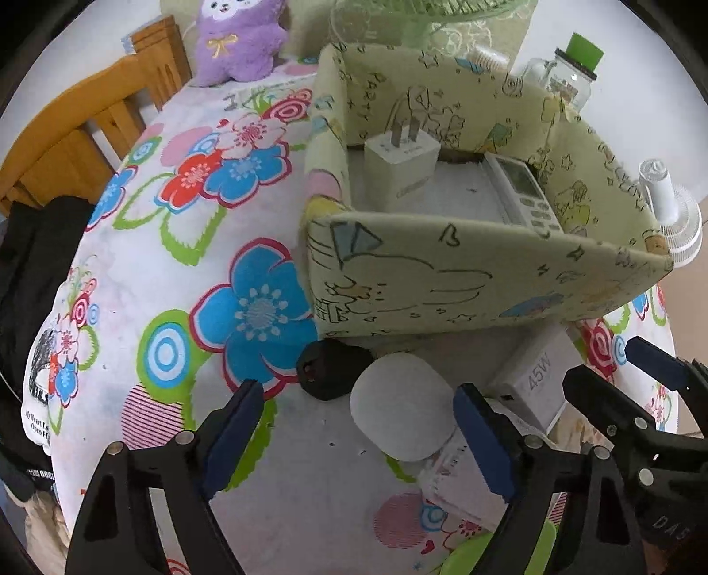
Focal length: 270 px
In the depth comparison of the white rounded case at (x=400, y=405) and pixel (x=484, y=176), the closer one is the white rounded case at (x=400, y=405).
The camera sees pixel (x=299, y=451) at a depth of 12 cm.
The camera sees pixel (x=371, y=259) at a depth of 6 cm.
From the viewpoint of this photo, pixel (x=160, y=307) is 14 cm away.
Pixel (x=227, y=283) lies at roughly 15 cm from the camera.
A string stretched from the white rounded case at (x=400, y=405) to pixel (x=299, y=451) would measure 6 cm.
The distance between the lens and pixel (x=521, y=134) is 15 cm.
